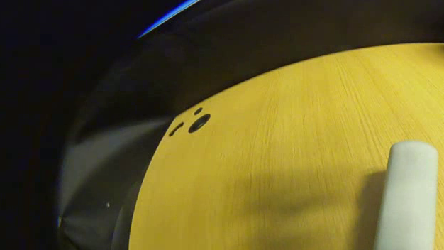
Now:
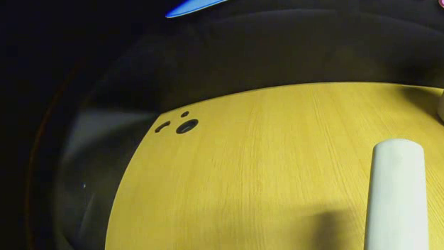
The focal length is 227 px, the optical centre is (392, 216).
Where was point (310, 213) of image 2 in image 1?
[339, 212]
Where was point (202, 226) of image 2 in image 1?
[209, 239]
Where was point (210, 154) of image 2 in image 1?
[219, 149]
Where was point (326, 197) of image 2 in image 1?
[362, 186]
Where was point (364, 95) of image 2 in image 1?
[403, 57]
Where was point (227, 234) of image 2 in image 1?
[235, 248]
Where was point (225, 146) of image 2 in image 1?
[235, 137]
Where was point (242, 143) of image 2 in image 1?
[255, 129]
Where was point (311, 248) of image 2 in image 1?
out of view
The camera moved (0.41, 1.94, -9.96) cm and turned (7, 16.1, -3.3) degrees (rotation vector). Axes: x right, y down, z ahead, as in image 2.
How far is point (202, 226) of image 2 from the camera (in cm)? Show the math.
Same point in image 1: (209, 239)
Lens distortion: too large to triangulate
Depth by eye ≈ 22.0 cm
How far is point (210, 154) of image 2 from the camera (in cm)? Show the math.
Same point in image 1: (219, 149)
Lens distortion: too large to triangulate
Depth by eye ≈ 28.0 cm
